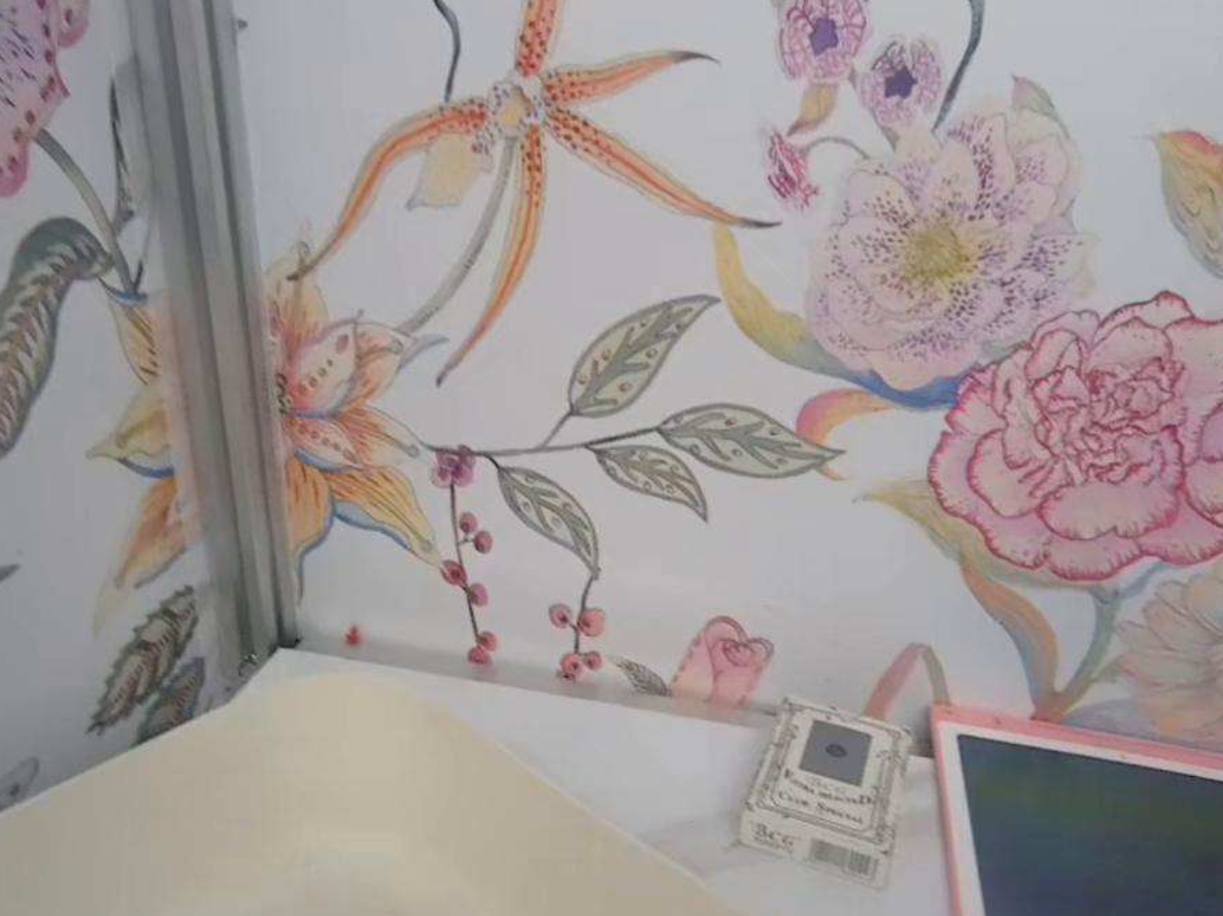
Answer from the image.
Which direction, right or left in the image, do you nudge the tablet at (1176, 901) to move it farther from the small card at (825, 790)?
right
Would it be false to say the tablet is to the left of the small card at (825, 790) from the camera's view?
yes
